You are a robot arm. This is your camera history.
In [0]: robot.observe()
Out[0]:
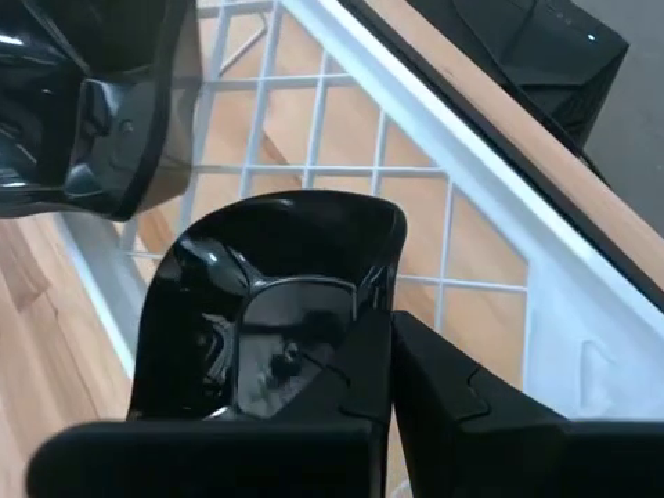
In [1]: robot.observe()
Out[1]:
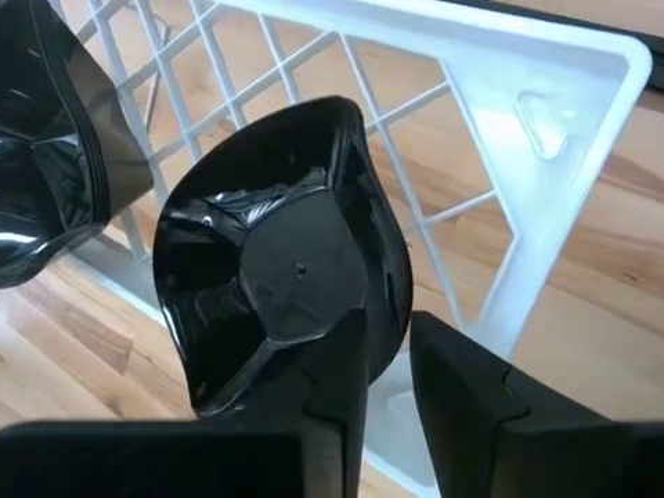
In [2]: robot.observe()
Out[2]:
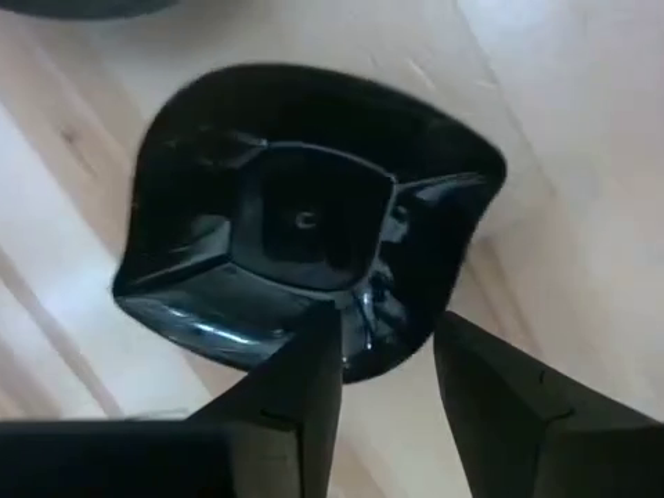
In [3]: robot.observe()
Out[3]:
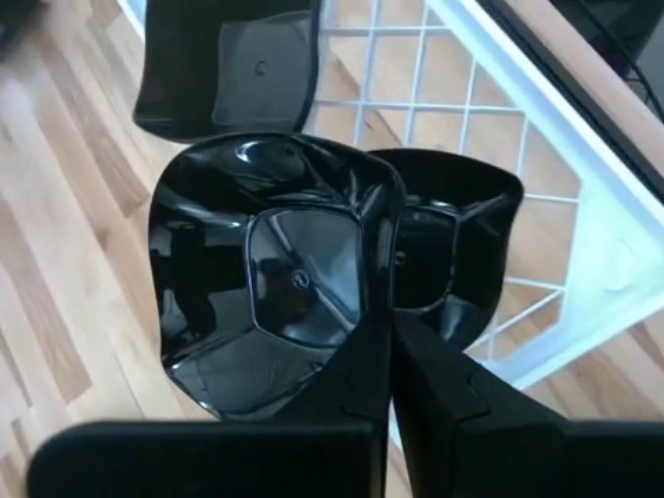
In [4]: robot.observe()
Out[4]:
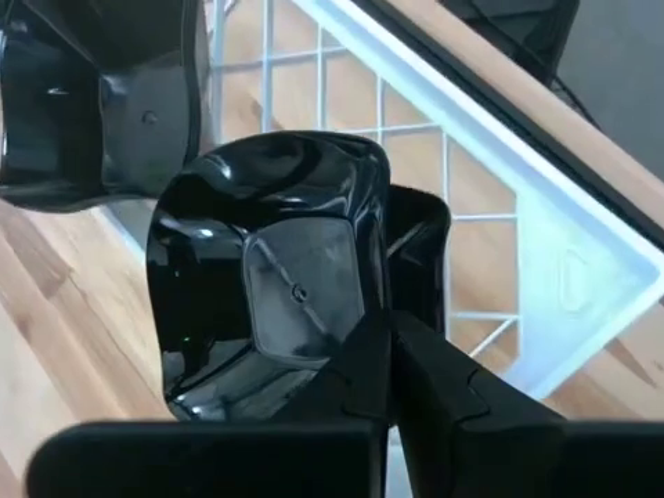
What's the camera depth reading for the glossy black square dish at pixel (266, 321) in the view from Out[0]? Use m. 0.125
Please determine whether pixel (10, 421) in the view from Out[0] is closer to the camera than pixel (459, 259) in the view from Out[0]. No
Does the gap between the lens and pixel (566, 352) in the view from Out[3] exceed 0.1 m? Yes
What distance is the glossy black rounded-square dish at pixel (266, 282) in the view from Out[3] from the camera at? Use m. 0.130
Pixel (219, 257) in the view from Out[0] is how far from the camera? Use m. 0.133
